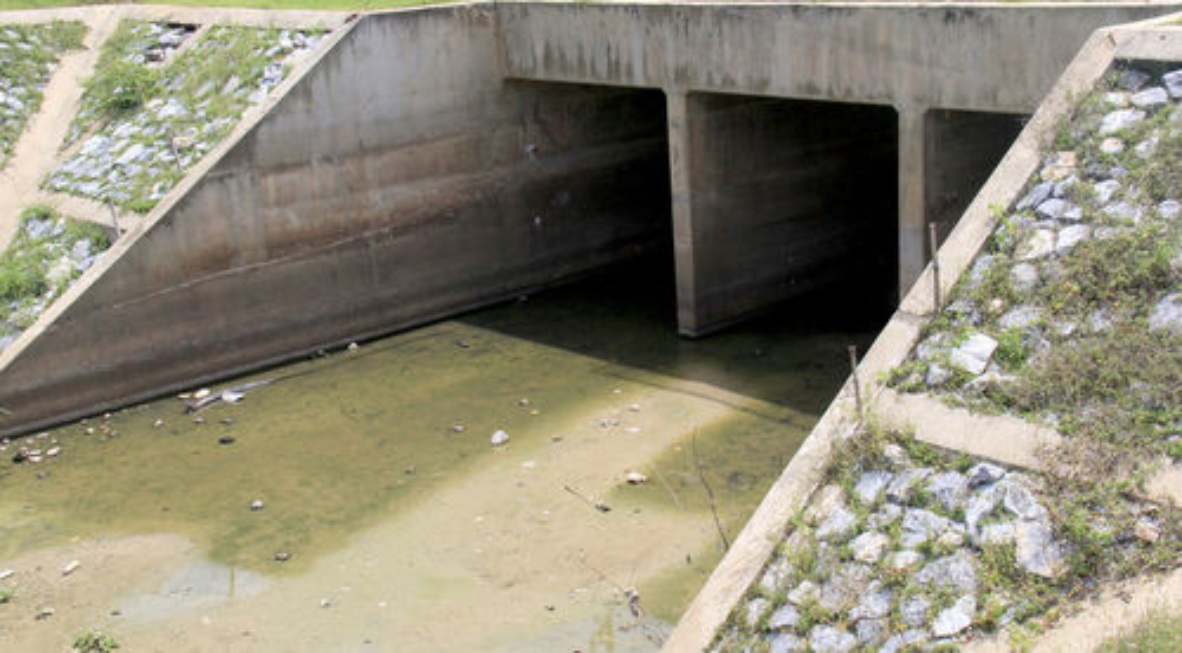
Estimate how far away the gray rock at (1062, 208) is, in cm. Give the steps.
Edges: (1036, 207), (1082, 211)
Real size: about 31.3 cm
Size in the image = sqrt((1082 - 1036)^2 + (211 - 207)^2) = 46 px
Focal length: about 1360 px
Depth = focal length * real size / size in the image = 1360 * 31.3 / 46 = 925.4 cm
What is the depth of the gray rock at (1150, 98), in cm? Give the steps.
Edges: (1130, 101), (1167, 93)
Real size: about 26.8 cm
Size in the image = sqrt((1167 - 1130)^2 + (101 - 93)^2) = 38 px
Depth = focal length * real size / size in the image = 1360 * 26.8 / 38 = 959.2 cm
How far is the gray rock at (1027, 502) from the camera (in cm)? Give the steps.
Edges: (1005, 484), (1045, 514)
Real size: about 27.6 cm
Size in the image = sqrt((1045 - 1005)^2 + (514 - 484)^2) = 50 px
Depth = focal length * real size / size in the image = 1360 * 27.6 / 50 = 750.7 cm
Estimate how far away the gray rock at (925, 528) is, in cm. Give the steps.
Edges: (900, 526), (949, 526)
Real size: about 27.3 cm
Size in the image = 949 - 900 = 49 px
Depth = focal length * real size / size in the image = 1360 * 27.3 / 49 = 757.7 cm
